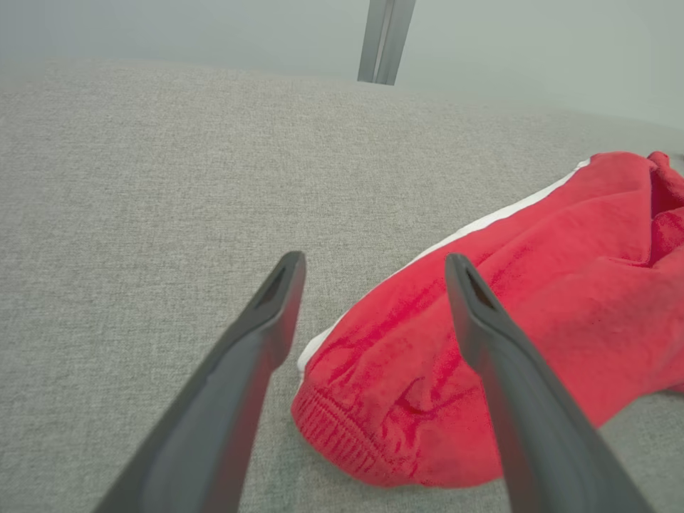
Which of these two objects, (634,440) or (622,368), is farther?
(634,440)

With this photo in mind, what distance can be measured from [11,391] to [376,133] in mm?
282

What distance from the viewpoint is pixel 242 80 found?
1.136ft

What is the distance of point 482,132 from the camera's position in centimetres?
33.8

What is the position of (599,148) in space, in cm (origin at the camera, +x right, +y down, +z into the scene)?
(28.9, -12.1, 36.3)

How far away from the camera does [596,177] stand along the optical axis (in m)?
0.224

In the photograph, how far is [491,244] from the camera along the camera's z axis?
0.608 ft

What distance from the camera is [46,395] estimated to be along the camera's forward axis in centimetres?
14.7

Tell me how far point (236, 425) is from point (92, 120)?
0.288 metres

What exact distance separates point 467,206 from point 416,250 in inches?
2.63

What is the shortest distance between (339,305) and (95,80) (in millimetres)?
302

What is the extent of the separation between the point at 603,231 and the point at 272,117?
10.07 inches

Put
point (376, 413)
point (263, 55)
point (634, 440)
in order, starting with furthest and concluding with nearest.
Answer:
1. point (263, 55)
2. point (634, 440)
3. point (376, 413)

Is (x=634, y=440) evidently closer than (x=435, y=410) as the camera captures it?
No

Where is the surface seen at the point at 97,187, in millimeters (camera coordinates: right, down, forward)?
(-149, -42, 217)

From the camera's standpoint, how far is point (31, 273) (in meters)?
0.177

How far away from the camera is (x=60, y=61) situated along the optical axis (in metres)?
0.322

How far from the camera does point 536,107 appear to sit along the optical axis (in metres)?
0.431

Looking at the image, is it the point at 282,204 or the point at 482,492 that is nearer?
the point at 482,492

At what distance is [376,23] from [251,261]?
0.606 metres

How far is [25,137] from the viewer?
9.48 inches

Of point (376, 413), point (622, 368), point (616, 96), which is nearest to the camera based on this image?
point (376, 413)

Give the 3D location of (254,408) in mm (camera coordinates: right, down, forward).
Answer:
(-18, 31, 74)
